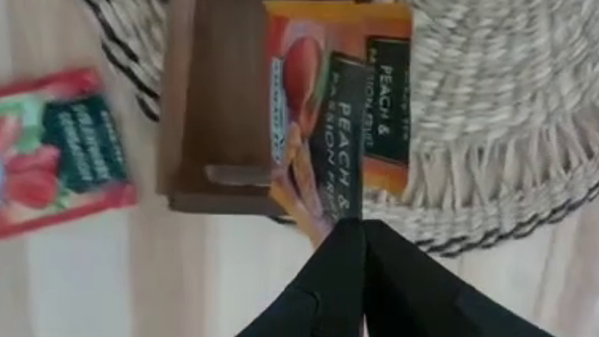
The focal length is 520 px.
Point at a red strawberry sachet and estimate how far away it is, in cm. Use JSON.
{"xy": [18, 142], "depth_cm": 21.4}
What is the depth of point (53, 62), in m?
0.212
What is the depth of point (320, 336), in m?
0.061
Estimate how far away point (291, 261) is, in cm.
26.9
